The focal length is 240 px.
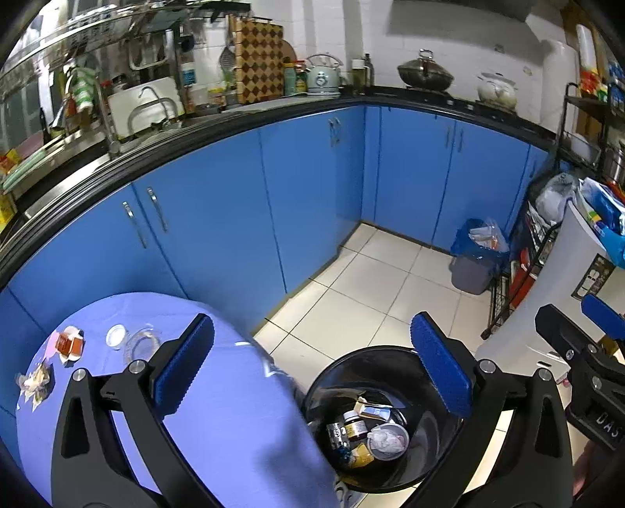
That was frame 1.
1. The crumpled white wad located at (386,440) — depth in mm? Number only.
340
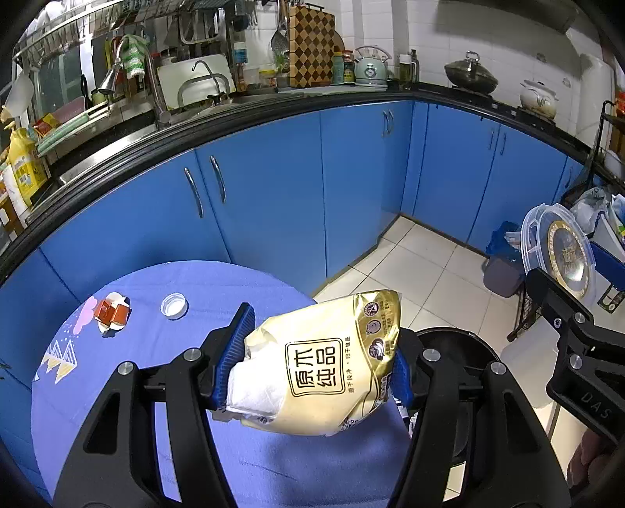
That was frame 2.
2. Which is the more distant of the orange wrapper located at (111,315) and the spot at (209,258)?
spot at (209,258)
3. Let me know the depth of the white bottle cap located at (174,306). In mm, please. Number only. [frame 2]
282
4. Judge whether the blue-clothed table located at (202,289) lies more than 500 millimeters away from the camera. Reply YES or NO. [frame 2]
NO
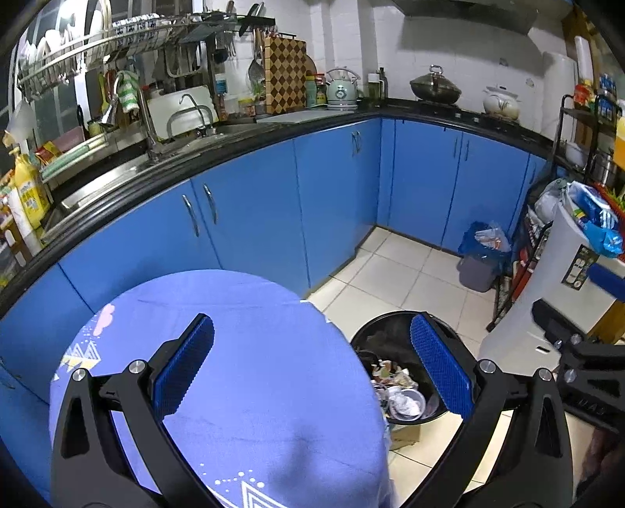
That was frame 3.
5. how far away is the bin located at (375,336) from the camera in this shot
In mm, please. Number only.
444
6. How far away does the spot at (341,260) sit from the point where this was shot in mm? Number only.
1244
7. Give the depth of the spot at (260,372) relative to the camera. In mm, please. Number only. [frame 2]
77
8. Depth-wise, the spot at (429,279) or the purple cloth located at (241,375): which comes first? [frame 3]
purple cloth located at (241,375)
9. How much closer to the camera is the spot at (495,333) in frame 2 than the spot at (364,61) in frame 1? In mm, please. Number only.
325
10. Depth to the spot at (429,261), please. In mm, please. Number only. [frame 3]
1272
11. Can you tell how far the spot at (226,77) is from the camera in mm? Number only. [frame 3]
887
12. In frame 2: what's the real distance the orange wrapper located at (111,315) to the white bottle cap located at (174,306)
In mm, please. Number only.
116
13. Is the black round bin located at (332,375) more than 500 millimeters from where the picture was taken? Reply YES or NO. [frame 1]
NO
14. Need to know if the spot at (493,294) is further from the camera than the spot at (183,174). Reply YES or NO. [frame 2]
YES
